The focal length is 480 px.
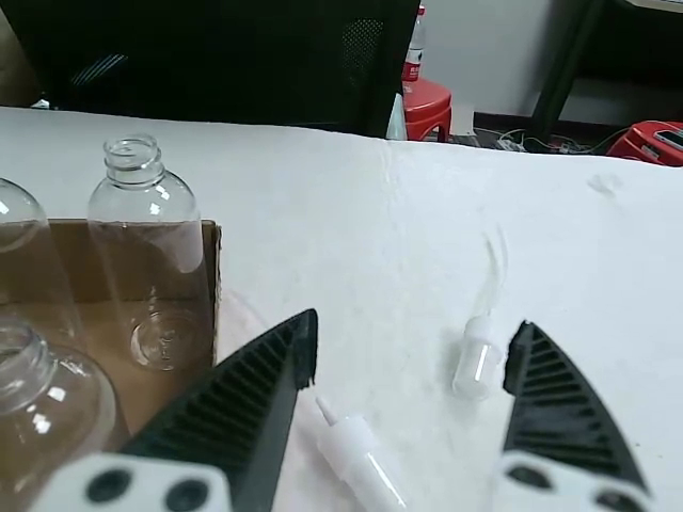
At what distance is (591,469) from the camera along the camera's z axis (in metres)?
0.077

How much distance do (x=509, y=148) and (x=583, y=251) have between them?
1.621 metres

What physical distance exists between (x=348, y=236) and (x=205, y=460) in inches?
9.91

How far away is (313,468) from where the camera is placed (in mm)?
204

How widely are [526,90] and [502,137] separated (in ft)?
0.644

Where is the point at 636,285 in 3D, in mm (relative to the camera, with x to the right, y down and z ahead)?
(191, 19, 324)

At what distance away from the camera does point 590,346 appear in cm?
27.7

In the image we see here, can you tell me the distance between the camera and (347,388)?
0.773 ft

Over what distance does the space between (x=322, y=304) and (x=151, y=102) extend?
1.308 feet

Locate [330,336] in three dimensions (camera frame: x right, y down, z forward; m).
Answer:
(-0.011, 0.043, 0.259)

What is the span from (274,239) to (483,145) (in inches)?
66.25

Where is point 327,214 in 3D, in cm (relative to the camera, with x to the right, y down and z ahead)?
(-1.7, -2.9, 34.0)

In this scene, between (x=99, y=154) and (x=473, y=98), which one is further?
(x=473, y=98)

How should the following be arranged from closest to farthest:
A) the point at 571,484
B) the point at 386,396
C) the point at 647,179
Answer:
the point at 571,484 → the point at 386,396 → the point at 647,179

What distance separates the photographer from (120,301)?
204 millimetres

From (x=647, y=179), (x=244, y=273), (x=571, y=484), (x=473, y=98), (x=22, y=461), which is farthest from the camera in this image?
(x=473, y=98)

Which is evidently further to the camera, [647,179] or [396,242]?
[647,179]

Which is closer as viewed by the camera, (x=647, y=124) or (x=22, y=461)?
(x=22, y=461)

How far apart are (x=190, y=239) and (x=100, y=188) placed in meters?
0.036

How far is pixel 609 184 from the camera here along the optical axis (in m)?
0.427

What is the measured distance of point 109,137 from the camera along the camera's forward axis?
0.381 metres

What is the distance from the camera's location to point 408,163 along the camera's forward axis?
1.335 feet

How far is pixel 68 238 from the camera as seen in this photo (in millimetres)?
225
